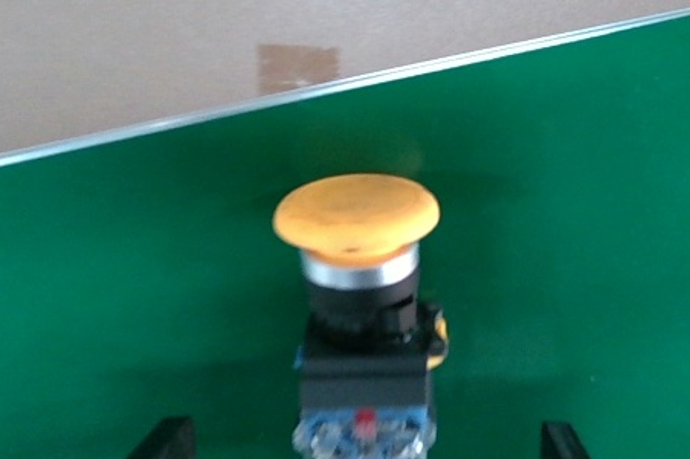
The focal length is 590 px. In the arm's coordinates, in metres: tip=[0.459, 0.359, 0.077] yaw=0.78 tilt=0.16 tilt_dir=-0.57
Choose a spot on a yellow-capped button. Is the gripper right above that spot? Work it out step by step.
Yellow-capped button: pixel (354, 220)
Going straight down, the gripper lands at: (372, 436)
Error right in the image ≈ -0.002 m
Error up in the image ≈ 0.065 m
Image right, in the arm's axes = (cos(yaw), sin(yaw)) = (cos(0.78), sin(0.78)) = (0.711, 0.703)
Image up, in the arm's axes = (-sin(yaw), cos(yaw)) = (-0.703, 0.711)
Move = error right × image right + error up × image up = -0.002 × (0.711, 0.703) + 0.065 × (-0.703, 0.711) = (-0.047, 0.045) m
Goal = tip + move = (0.459, 0.359) + (-0.047, 0.045) = (0.412, 0.404) m
Length of the move = √((-0.047)² + 0.045²) = 0.065 m
Lined up (within 0.02 m)? 0.065 ≥ 0.02, so no
